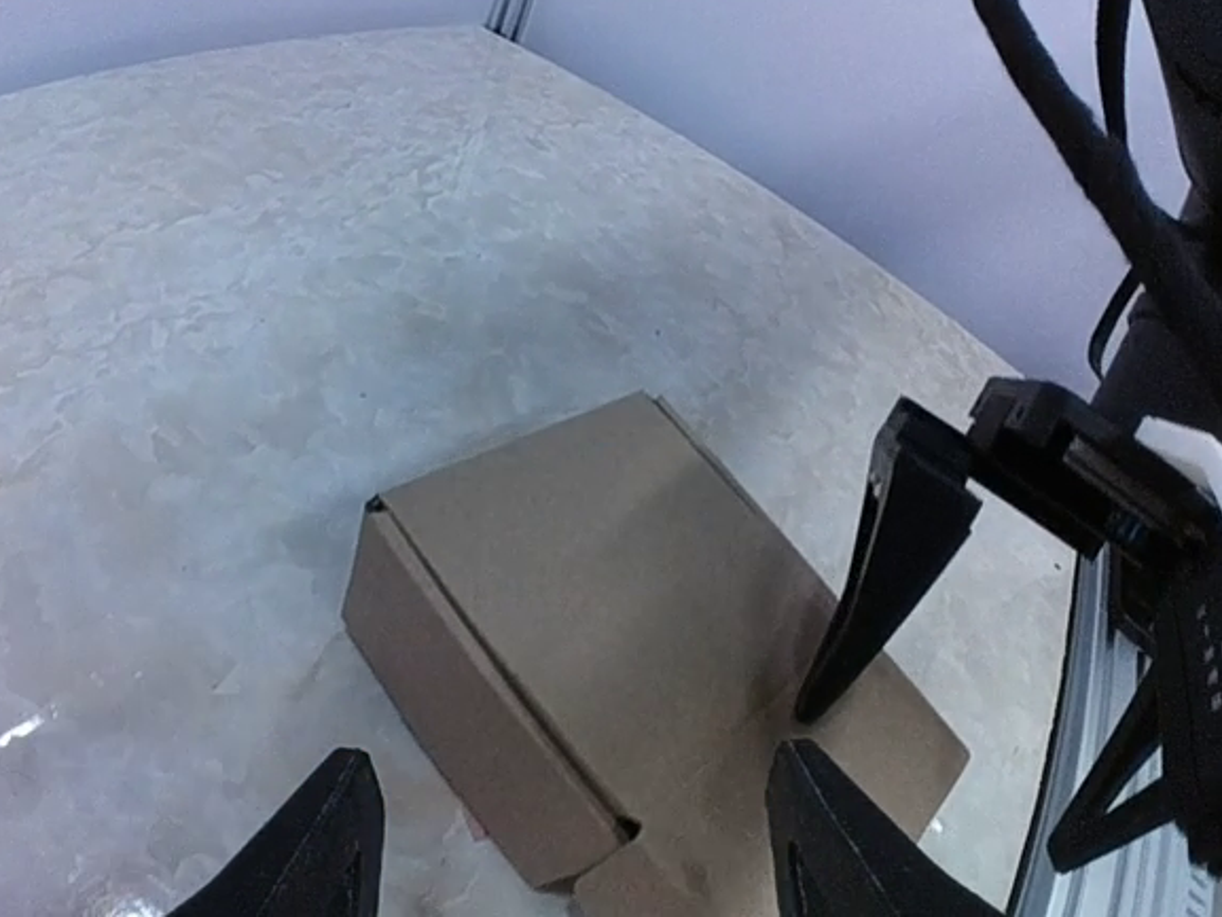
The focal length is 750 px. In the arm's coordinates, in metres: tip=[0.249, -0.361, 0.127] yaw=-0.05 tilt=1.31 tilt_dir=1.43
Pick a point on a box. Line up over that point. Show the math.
Box: pixel (587, 621)
Where the gripper would land: (435, 912)
Error right in the image ≈ 0.022 m
Error up in the image ≈ 0.063 m
Image right, in the arm's axes = (cos(yaw), sin(yaw)) = (cos(-0.05), sin(-0.05)) = (0.999, -0.050)
Image up, in the arm's axes = (-sin(yaw), cos(yaw)) = (0.050, 0.999)
Move = error right × image right + error up × image up = 0.022 × (0.999, -0.050) + 0.063 × (0.050, 0.999) = (0.025, 0.062) m
New position = tip + move = (0.249, -0.361) + (0.025, 0.062) = (0.274, -0.299) m
Distance to move = √(0.025² + 0.062²) = 0.067 m
Lined up before moving (within 0.02 m)? 0.067 ≥ 0.02, so no
